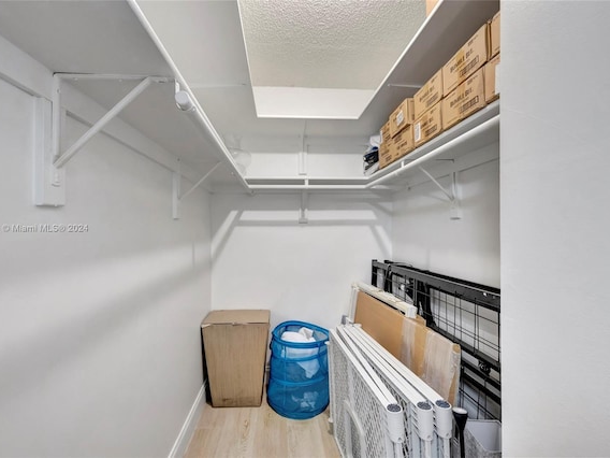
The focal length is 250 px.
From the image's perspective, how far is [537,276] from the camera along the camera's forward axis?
0.53m

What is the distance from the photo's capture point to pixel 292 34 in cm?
142

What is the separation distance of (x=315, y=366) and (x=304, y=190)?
1293 mm

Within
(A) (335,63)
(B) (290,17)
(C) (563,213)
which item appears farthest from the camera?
(A) (335,63)

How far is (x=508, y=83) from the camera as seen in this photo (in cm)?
61

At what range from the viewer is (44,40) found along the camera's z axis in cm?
55

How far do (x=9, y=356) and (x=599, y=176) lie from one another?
3.97 feet

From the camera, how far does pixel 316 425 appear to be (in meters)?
1.72

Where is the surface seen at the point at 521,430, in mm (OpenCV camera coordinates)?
(455, 426, 559)

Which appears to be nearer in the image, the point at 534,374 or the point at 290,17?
the point at 534,374

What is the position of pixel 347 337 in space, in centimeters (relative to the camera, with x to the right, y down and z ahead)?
(23, 61, 145)

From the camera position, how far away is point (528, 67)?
557 mm

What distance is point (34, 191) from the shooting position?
62 centimetres

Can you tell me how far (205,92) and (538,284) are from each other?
5.03ft

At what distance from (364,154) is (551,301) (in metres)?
1.70

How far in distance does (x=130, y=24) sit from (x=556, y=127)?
33.3 inches

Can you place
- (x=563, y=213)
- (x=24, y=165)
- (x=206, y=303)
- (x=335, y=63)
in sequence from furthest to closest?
1. (x=206, y=303)
2. (x=335, y=63)
3. (x=24, y=165)
4. (x=563, y=213)

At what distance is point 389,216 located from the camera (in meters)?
2.25

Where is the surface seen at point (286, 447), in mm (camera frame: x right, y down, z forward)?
(-121, 1326, 1535)

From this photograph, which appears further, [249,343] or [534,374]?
[249,343]

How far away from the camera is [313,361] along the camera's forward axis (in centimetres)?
179

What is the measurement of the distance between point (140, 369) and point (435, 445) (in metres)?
1.17

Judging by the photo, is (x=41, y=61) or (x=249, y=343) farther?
(x=249, y=343)
